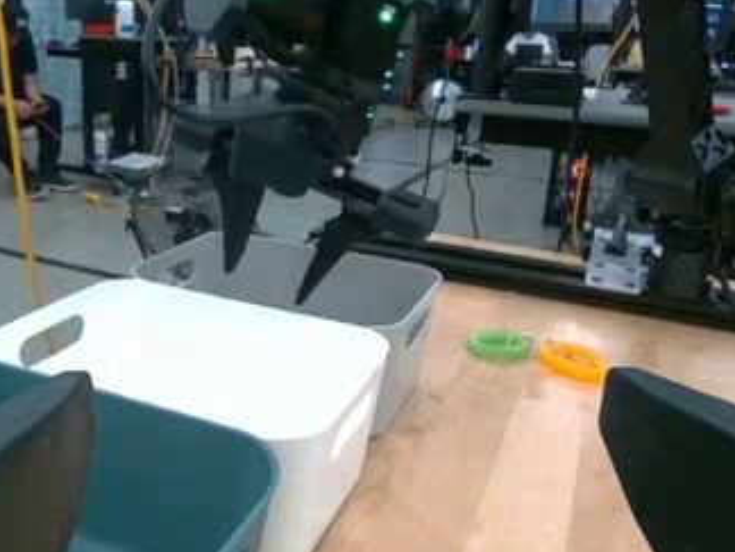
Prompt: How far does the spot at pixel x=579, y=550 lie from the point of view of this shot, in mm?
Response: 385mm

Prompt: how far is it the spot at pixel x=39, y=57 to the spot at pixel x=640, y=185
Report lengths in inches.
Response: 180.7in

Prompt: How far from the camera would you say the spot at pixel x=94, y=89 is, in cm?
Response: 441.9cm

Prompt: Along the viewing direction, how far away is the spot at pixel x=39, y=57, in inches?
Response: 175.1in

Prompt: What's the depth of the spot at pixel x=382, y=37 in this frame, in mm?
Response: 434mm

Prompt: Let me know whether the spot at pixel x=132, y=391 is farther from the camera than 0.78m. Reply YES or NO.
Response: NO

